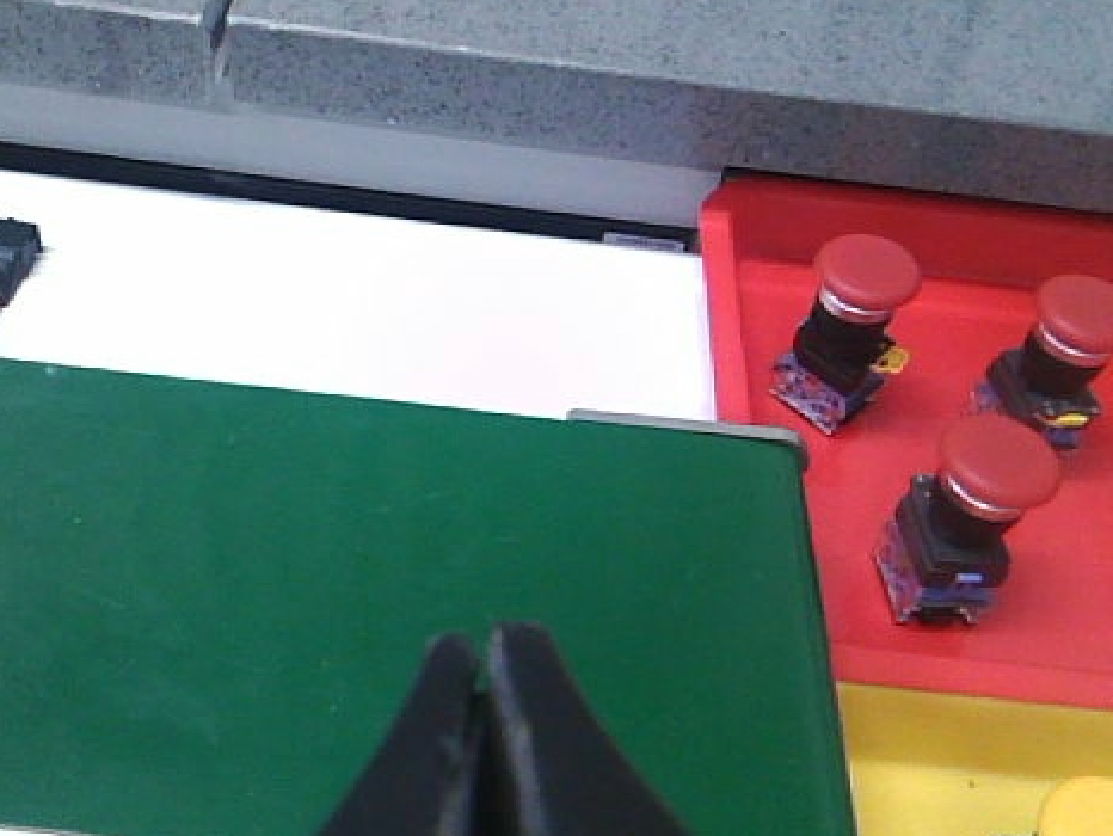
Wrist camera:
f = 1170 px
**Left or right: which direction should I push the domed red button at (x=999, y=466) to widen its gap from the photo's centre line?
A) left B) right**
B)

**To centre the domed red button at (x=999, y=466) by extending the frame, which side should I extend, left or right?
A) right B) left**
A)

**If the camera turned away from the yellow tray at (x=951, y=770) by mistake, from which edge of the view would the yellow tray at (x=951, y=770) leave, right or left?
A) right B) left**
A)

